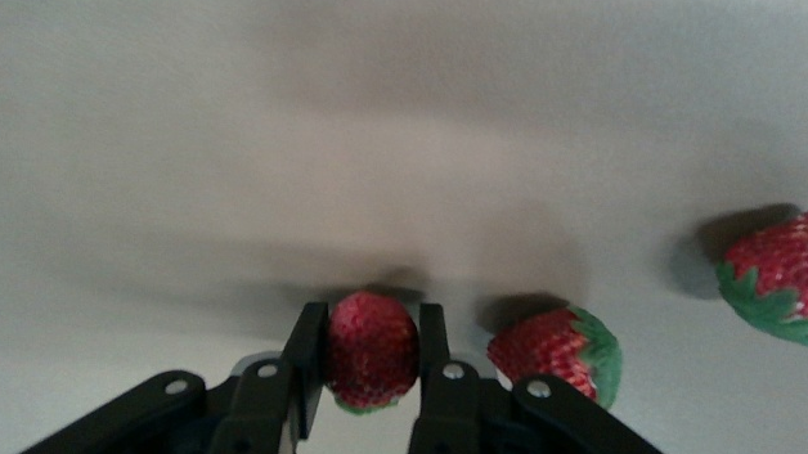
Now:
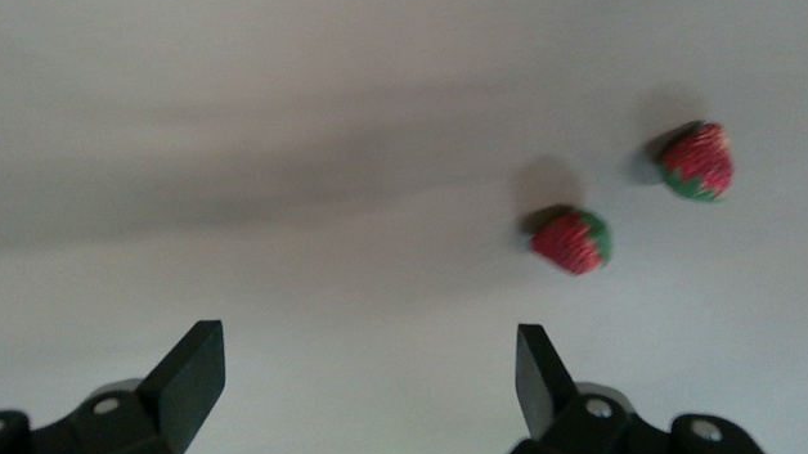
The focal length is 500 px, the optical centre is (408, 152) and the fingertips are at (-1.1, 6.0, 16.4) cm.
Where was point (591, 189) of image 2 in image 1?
[600, 280]
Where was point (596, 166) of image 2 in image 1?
[614, 243]
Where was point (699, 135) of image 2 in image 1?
[796, 224]
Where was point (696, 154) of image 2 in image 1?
[787, 252]
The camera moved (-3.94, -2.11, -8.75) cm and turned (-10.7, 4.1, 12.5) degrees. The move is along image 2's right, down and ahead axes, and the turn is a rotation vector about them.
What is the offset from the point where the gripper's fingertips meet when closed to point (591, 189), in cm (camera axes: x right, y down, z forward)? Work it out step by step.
Match in image 1: (600, 280)
Lens distortion: small
Without the rotation = (600, 280) rotated by (10.7, -4.1, -12.5) degrees = (568, 144)
Disparity in y = 144 - 189 = -45 px
Pixels from centre = 144 - 152 = -8 px
Depth = (focal length * move down - pixels from centre * move ahead) / disparity = (500 * (-2.11) - (-8) * (-8.75)) / (-45) = (-1055 - 70) / (-45) = -1125 / (-45) = 25.0 cm
Right of the camera = (x - centre x) * depth / focal length = (591 - 408) * 25.0 / 500 = 9.2 cm
Down from the camera = (y - centre y) * depth / focal length = (189 - 152) * 25.0 / 500 = 1.9 cm
Offset = (right, down, depth) - fingertips = (9.2, 1.9, 25.0) - (-1.1, 6.0, 16.4) = (10.3, -4.1, 8.6) cm
Between the fingers? no
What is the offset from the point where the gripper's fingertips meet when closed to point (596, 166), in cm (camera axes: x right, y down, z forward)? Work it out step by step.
Match in image 1: (614, 243)
Lens distortion: small
Without the rotation = (614, 243) rotated by (10.7, -4.1, -12.5) degrees = (576, 107)
Disparity in y = 107 - 166 = -59 px
Pixels from centre = 107 - 152 = -45 px
Depth = (focal length * move down - pixels from centre * move ahead) / disparity = (500 * (-2.11) - (-45) * (-8.75)) / (-59) = (-1055 - 393.75) / (-59) = -1448.75 / (-59) = 24.6 cm
Right of the camera = (x - centre x) * depth / focal length = (596 - 408) * 24.6 / 500 = 9.2 cm
Down from the camera = (y - centre y) * depth / focal length = (166 - 152) * 24.6 / 500 = 0.7 cm
Offset = (right, down, depth) - fingertips = (9.2, 0.7, 24.6) - (-1.1, 6.0, 16.4) = (10.3, -5.3, 8.2) cm
Between the fingers? no
